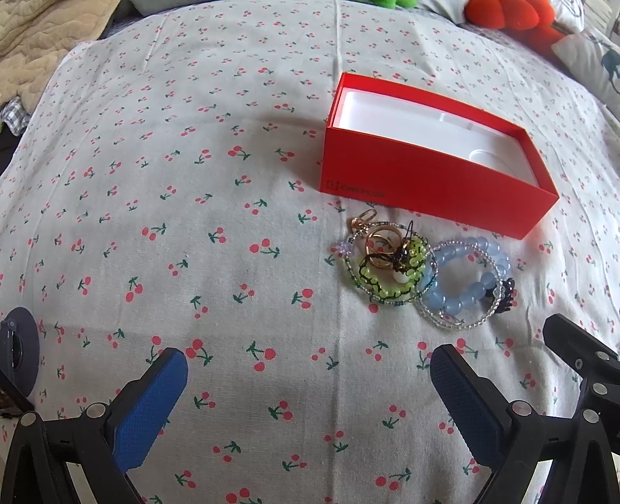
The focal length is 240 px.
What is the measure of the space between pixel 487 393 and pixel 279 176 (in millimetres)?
187

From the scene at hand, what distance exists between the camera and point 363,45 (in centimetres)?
32.2

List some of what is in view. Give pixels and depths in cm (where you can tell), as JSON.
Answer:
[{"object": "open red box", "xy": [433, 190], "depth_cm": 17.9}, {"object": "blue bead bracelet", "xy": [465, 287]}]

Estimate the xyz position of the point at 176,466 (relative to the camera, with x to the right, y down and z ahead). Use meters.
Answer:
(-0.073, 0.112, 0.111)

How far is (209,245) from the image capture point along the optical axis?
0.585ft

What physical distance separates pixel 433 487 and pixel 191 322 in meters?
0.171

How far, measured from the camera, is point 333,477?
0.114m

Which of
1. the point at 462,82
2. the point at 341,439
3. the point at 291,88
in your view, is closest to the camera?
the point at 341,439

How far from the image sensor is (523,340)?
0.494 ft

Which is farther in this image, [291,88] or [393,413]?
[291,88]

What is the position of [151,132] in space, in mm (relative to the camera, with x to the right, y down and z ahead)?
(-158, -128, 230)

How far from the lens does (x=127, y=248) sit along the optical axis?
173 millimetres

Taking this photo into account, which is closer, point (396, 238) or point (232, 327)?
point (232, 327)

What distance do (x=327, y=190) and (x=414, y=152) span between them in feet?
0.230

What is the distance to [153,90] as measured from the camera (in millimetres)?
275

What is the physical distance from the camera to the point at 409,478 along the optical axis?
11.2cm

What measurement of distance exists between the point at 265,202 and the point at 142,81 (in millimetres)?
319

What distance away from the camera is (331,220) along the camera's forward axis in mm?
192
